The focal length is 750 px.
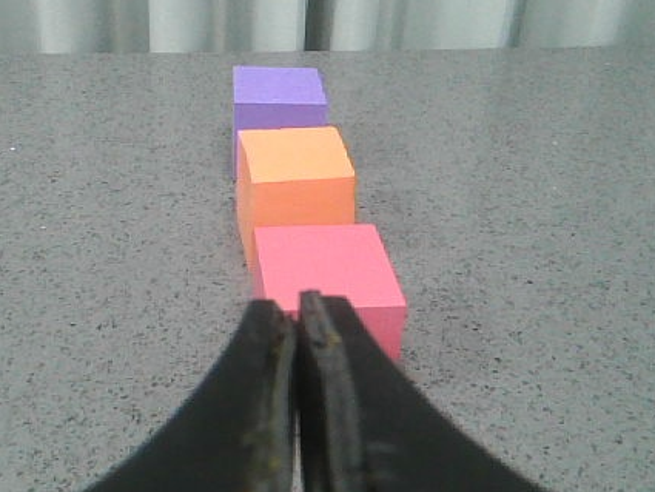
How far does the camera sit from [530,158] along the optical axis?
56.7cm

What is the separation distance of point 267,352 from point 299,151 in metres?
0.330

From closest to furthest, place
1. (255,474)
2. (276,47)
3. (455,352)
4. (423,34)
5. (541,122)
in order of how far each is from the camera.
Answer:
(255,474) → (455,352) → (541,122) → (276,47) → (423,34)

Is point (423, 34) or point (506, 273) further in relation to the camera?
point (423, 34)

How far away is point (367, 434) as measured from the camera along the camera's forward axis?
0.079 metres

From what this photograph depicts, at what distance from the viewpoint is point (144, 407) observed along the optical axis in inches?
13.64

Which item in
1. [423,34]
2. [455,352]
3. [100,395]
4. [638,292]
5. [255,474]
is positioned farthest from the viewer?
[423,34]

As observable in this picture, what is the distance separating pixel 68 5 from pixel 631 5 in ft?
1.870

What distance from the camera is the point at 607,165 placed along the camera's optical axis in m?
0.566

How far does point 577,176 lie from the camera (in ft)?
1.806

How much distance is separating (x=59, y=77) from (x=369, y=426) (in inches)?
23.95

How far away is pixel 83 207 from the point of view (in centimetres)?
47.0

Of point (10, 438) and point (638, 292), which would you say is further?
point (638, 292)

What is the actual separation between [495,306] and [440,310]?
1.27 inches

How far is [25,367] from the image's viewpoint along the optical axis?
1.179ft

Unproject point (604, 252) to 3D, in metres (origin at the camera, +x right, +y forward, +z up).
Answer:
(0.170, 0.476, -0.003)

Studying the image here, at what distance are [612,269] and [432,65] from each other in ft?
1.017

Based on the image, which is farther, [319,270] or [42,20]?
[42,20]

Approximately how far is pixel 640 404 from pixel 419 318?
0.363ft

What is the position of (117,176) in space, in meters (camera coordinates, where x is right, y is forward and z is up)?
(-0.141, 0.503, 0.047)

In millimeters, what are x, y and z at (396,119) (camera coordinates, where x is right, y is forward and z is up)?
(56, 604, 102)

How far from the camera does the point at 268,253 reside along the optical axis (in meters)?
0.347

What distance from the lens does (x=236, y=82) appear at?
500mm
